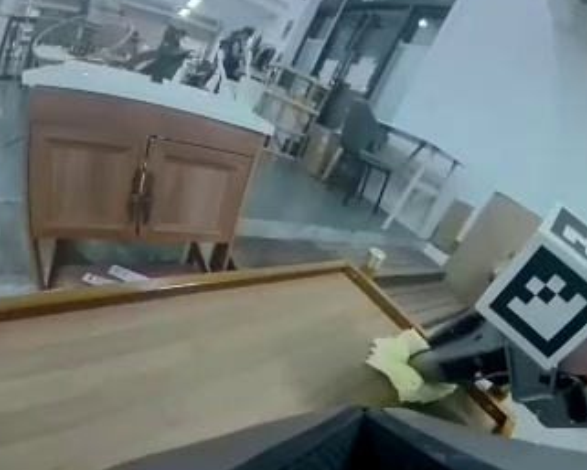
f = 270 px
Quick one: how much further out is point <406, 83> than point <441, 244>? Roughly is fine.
0.9 m.
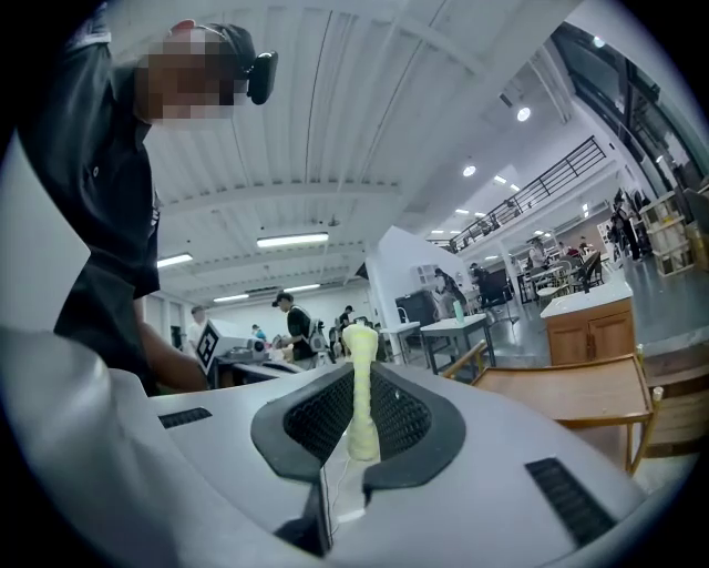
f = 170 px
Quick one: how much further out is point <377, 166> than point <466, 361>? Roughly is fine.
1.3 m.
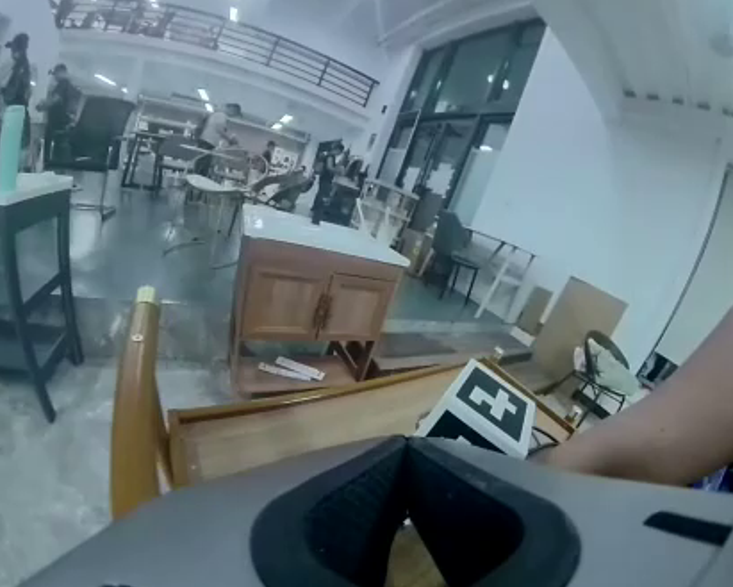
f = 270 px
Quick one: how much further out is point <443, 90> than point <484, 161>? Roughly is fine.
0.7 m.
